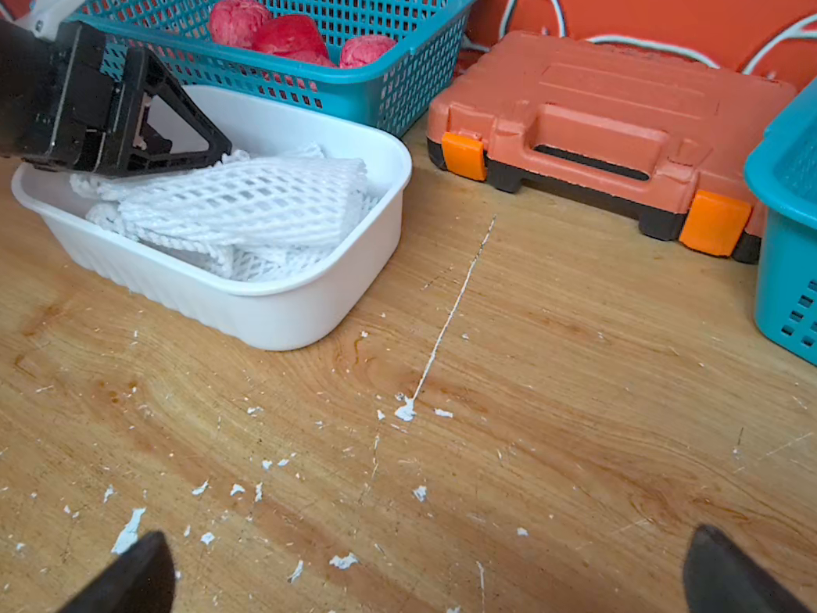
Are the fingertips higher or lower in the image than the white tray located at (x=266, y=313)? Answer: lower
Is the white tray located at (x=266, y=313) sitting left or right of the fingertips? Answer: left
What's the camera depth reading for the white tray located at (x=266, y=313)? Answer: 284 mm
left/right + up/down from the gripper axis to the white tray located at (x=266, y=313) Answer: 91 mm to the left, then 64 mm down
